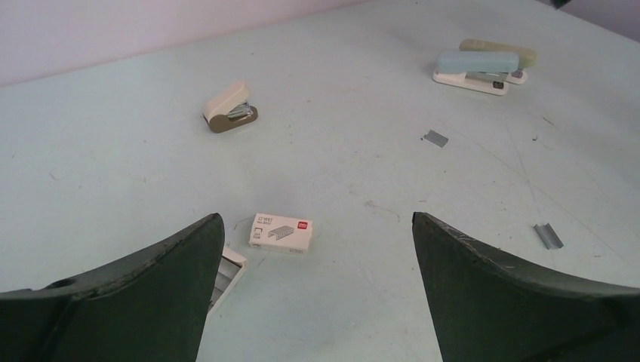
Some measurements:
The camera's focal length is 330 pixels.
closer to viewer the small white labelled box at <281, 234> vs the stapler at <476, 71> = The small white labelled box.
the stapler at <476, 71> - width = 2.0 inches.
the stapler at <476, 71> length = 3.8 inches.
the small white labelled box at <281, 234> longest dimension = 2.2 inches.
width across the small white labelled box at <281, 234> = 1.2 inches.
